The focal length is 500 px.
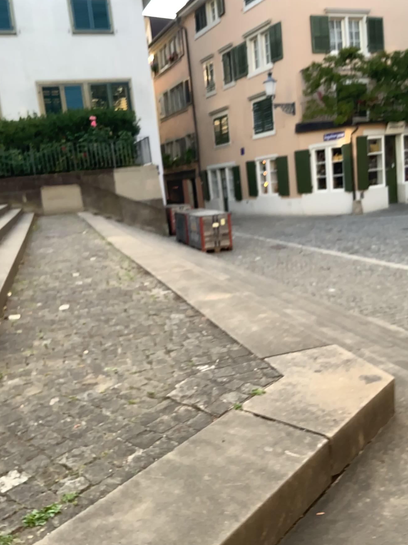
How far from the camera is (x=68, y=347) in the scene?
2385mm

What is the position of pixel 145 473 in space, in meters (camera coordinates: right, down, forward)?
(-0.16, 0.54, 1.35)

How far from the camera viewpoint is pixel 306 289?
4561 mm

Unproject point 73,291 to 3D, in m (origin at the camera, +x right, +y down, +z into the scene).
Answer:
(-0.91, 0.13, 3.48)

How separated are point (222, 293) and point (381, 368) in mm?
1316

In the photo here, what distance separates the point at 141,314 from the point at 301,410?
1.43m

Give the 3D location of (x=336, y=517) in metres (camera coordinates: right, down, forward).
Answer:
(0.35, 0.64, 1.33)

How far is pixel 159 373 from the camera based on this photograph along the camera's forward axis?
1994 mm

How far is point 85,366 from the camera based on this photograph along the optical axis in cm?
214

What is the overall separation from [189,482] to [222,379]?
1.97ft

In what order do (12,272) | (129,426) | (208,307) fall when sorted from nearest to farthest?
(129,426) → (208,307) → (12,272)

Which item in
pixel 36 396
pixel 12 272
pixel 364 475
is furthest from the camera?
pixel 12 272

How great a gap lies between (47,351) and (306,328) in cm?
121

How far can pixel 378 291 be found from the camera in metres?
4.75

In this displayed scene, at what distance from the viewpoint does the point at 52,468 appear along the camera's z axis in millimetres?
1422

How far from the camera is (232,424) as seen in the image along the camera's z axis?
1.54 m

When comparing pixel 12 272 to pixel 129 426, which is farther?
pixel 12 272

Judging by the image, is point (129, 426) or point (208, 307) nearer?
point (129, 426)

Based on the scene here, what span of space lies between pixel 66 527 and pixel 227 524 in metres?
0.38

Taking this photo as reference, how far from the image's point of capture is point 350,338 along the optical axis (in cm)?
245

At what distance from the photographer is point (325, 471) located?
1422 millimetres

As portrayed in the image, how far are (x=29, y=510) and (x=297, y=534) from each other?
2.23 feet
